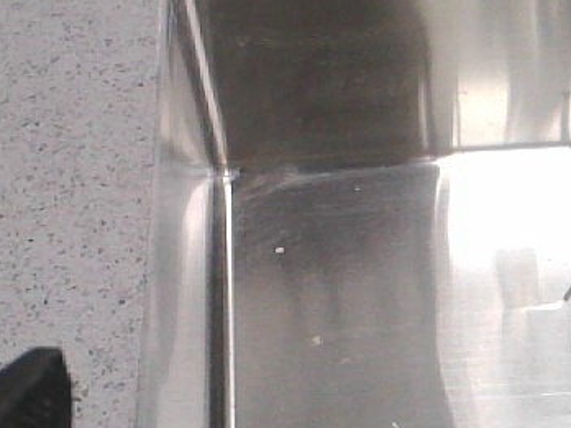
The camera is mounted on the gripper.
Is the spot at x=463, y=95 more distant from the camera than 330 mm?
Yep
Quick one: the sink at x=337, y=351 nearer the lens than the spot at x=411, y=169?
Yep
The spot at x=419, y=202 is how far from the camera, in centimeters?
Roughly 58.1 cm
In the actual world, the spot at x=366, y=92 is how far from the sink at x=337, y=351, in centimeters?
Roughly 17.4 cm
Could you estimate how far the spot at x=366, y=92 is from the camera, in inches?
Roughly 21.5 in
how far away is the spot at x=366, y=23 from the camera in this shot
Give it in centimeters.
Roughly 49.6 cm
